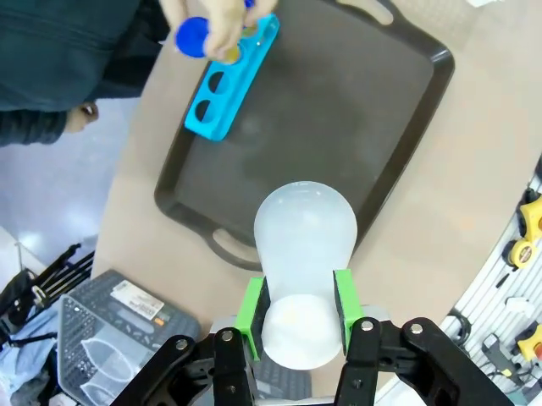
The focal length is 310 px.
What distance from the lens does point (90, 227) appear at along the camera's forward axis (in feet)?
5.041

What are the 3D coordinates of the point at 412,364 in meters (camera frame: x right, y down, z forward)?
(0.048, 0.055, 0.090)

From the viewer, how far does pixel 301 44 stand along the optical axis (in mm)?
364

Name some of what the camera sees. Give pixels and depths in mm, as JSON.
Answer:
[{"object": "flask", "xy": [305, 228], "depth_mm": 191}]

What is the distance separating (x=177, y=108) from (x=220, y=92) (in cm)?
10.2

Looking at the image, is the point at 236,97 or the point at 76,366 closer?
the point at 236,97

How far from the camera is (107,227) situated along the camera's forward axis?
18.89 inches

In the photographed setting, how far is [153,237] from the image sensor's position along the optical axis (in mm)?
472

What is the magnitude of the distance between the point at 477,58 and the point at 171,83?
44.7 centimetres

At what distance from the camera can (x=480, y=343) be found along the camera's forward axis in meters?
0.601

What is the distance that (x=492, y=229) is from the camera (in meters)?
0.400

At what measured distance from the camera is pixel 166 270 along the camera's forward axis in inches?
19.14

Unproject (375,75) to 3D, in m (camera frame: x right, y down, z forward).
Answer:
(0.134, -0.174, 0.364)

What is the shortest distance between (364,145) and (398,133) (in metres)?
0.050

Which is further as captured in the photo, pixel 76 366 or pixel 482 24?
pixel 76 366

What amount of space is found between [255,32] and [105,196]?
1.453 meters

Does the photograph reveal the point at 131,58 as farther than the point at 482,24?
Yes

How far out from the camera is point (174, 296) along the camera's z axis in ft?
1.637
